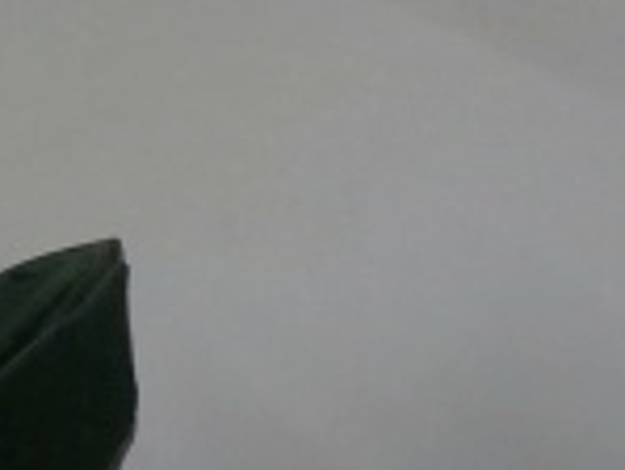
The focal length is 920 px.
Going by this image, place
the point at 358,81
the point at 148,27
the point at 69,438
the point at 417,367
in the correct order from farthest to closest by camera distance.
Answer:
1. the point at 148,27
2. the point at 358,81
3. the point at 417,367
4. the point at 69,438

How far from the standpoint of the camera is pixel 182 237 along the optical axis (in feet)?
0.639

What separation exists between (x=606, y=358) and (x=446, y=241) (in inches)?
1.63

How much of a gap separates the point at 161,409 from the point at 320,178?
64mm

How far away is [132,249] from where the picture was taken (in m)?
0.194

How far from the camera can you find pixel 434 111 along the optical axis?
21.4 centimetres

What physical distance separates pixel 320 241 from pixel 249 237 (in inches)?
0.60

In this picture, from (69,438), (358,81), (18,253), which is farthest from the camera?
(358,81)

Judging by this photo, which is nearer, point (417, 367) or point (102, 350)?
point (102, 350)

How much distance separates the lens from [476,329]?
166 millimetres

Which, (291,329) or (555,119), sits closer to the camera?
(291,329)

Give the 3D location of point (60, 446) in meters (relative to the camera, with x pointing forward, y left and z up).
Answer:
(0.076, 0.020, -0.017)

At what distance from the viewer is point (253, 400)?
6.38 inches

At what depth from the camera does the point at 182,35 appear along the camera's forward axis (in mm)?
251

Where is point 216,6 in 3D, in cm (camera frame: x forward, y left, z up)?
(26.0, 2.6, 6.4)

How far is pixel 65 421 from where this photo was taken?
0.075 meters

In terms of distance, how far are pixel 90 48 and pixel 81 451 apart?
7.43 inches

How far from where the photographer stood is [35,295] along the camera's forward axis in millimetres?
76

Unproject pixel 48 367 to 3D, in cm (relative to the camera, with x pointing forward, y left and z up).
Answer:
(7.2, 2.0, -1.0)

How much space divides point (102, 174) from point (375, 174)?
0.203ft

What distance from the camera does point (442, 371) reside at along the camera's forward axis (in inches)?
6.33

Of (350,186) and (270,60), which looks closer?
(350,186)

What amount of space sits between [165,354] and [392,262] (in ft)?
0.153
